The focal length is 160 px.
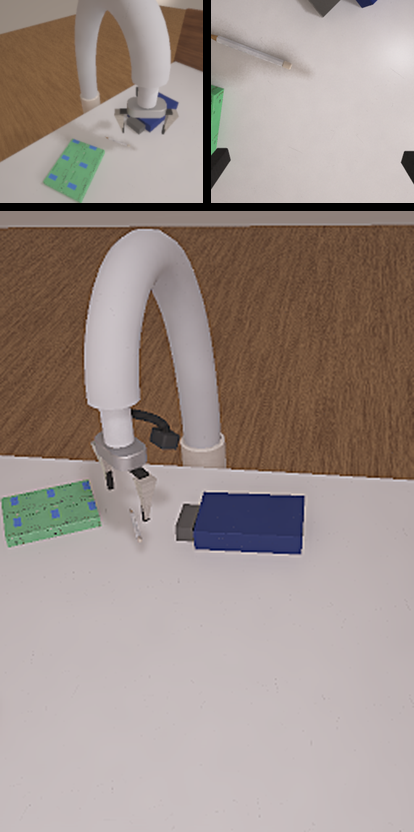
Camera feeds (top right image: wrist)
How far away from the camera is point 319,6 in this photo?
0.134 meters

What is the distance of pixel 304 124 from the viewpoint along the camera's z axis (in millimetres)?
224

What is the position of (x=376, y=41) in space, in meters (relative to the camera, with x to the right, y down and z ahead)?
(0.070, -0.067, 0.171)

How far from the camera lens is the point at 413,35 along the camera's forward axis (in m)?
0.167

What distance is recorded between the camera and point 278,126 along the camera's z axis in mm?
227

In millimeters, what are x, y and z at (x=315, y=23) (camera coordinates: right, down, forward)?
(3, -82, 166)

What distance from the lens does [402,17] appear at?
160mm

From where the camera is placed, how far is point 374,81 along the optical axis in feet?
0.630

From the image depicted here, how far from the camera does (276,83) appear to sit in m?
0.198

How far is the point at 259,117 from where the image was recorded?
0.221 m

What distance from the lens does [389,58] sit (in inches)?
7.06
